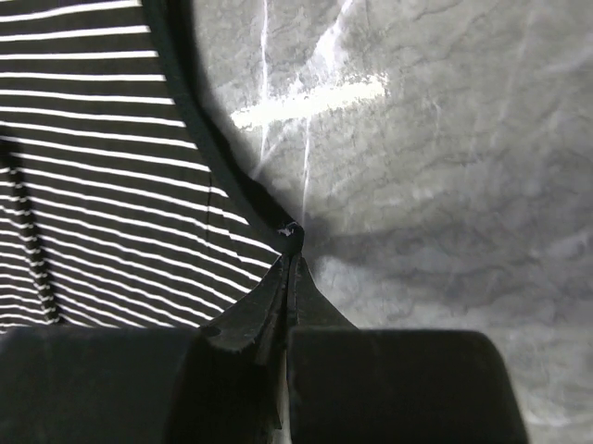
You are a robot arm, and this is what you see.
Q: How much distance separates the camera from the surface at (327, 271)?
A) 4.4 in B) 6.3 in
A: B)
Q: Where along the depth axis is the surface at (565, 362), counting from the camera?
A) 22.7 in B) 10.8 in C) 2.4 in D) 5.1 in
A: D)
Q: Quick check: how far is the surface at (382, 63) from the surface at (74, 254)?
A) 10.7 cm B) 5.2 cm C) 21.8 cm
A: C)
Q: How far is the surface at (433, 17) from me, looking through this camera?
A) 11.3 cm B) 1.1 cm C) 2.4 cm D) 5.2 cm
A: A)
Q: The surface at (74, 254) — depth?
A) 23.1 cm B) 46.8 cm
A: A)
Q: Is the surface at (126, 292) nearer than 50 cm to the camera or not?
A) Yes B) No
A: A)
